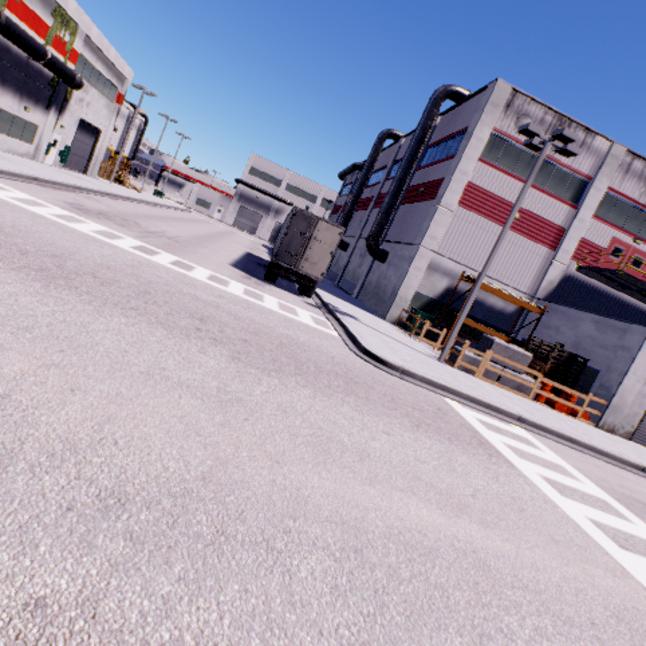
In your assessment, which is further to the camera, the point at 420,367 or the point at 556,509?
the point at 420,367

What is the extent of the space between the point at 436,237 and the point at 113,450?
2386cm

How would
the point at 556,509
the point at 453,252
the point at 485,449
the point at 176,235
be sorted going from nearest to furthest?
the point at 556,509 → the point at 485,449 → the point at 176,235 → the point at 453,252

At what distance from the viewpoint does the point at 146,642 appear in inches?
100

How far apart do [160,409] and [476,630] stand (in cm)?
382

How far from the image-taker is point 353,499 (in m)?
5.17

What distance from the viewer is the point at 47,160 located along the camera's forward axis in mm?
31868

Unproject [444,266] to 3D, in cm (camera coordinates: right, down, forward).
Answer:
(717, -350, 2605)

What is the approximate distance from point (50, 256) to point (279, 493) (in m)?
7.81

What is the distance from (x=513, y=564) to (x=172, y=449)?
14.0 feet

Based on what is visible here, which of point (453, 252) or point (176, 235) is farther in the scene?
point (453, 252)

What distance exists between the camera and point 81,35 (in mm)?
28718

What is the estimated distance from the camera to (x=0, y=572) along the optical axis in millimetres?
2494

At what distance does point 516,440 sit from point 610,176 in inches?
860

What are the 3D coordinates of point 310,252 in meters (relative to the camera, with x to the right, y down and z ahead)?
(-0.68, -3.49, 20.77)

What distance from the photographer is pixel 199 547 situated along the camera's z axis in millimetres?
3393

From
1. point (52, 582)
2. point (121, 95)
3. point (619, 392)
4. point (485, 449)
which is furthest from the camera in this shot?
point (121, 95)

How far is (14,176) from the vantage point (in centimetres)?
1784

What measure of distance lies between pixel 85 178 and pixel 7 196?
883 inches

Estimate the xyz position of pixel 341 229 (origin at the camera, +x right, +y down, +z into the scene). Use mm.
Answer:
(820, -4579, 20683)

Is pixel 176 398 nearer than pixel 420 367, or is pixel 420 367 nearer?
pixel 176 398

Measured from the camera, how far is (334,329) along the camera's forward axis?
16.6 m

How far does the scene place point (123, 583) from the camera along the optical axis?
2811 mm
